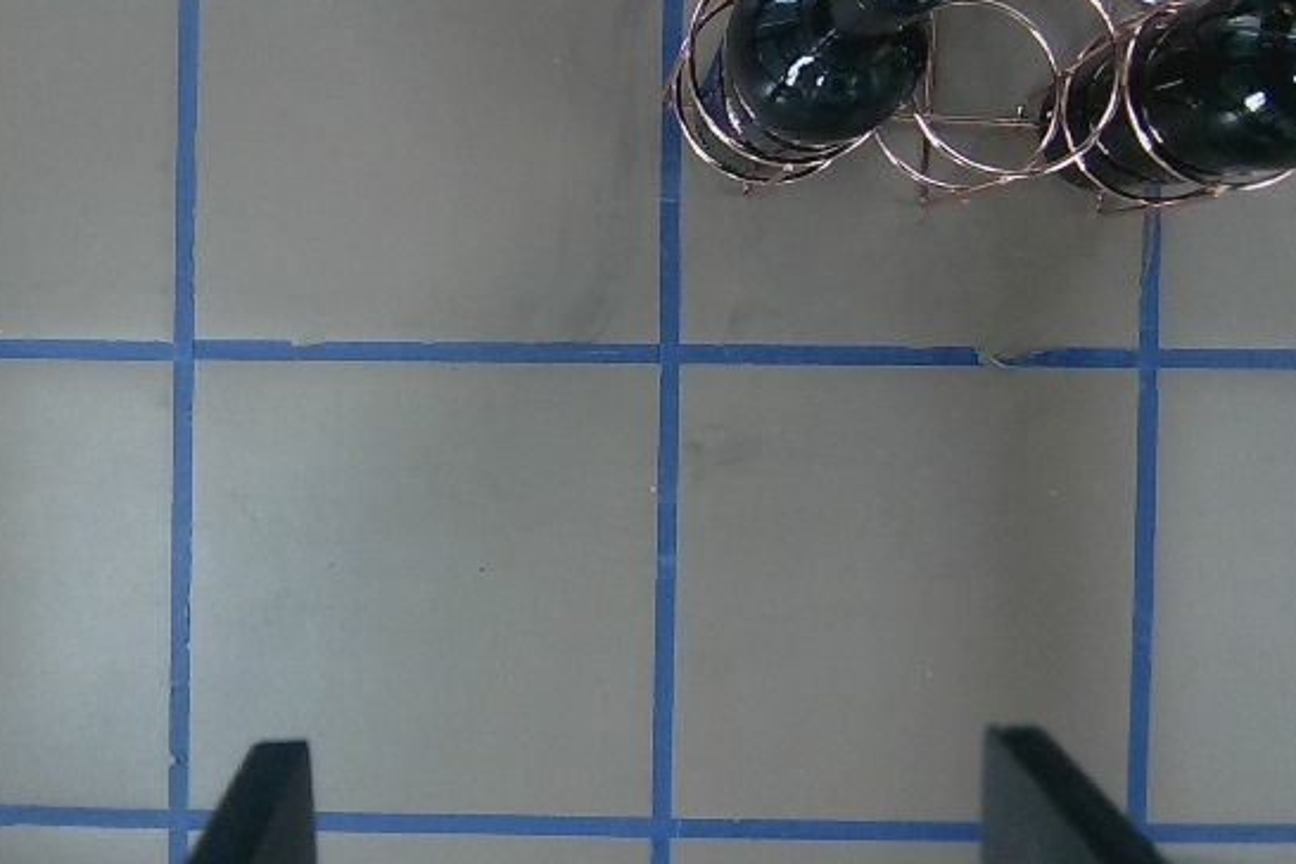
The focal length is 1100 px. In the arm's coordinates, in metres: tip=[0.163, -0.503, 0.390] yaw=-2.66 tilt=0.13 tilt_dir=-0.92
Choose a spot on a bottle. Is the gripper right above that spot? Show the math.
Bottle: pixel (820, 60)
Spot straight below the gripper: (604, 497)
Offset right in the image ≈ 0.072 m
Offset up in the image ≈ 0.161 m
Image right, in the arm's axes = (cos(yaw), sin(yaw)) = (cos(-2.66), sin(-2.66)) = (-0.886, -0.463)
Image up, in the arm's axes = (-sin(yaw), cos(yaw)) = (0.463, -0.886)
Move = offset right × image right + offset up × image up = 0.072 × (-0.886, -0.463) + 0.161 × (0.463, -0.886) = (0.011, -0.176) m
Target = tip + move = (0.163, -0.503) + (0.011, -0.176) = (0.174, -0.679) m
Length of the move = √(0.011² + (-0.176)²) = 0.176 m
Lined up (within 0.02 m)? 0.176 ≥ 0.02, so no
